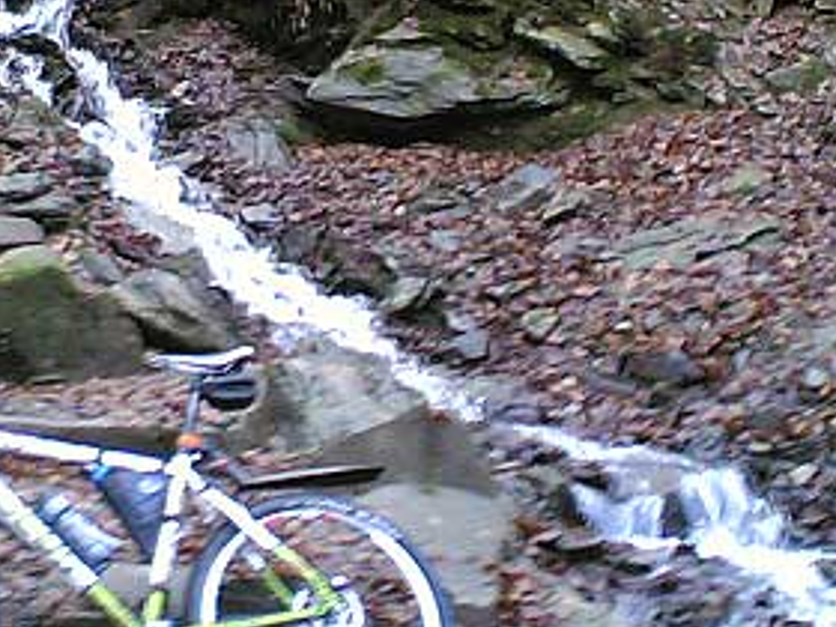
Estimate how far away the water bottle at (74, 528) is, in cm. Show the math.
Endpoints: (38, 497), (111, 561)
Actual size ≈ 34.6 cm
Apparent size = √((111 − 38)² + (561 − 497)²) = 97 px
Focal length ≈ 1420 px
Depth = focal length × actual size ÷ apparent size = 1420 × 34.6 ÷ 97 = 506.5 cm
